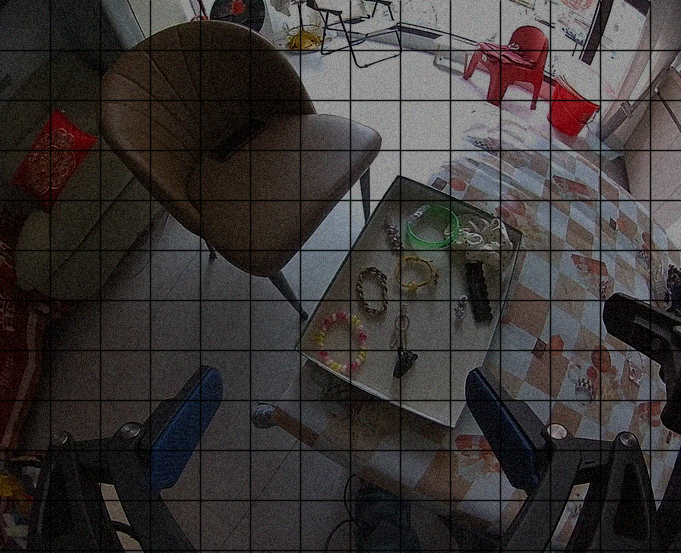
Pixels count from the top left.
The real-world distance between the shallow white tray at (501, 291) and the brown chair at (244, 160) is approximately 65 cm.
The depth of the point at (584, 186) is 43 cm.
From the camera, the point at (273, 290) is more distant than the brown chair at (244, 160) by 34 cm.
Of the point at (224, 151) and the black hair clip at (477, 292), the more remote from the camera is the point at (224, 151).
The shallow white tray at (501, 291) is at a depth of 36 cm.
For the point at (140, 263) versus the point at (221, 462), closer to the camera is the point at (221, 462).
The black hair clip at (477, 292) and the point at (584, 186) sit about 39 cm from each other.
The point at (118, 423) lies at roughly 84 cm from the camera.
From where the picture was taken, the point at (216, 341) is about 96 cm away.
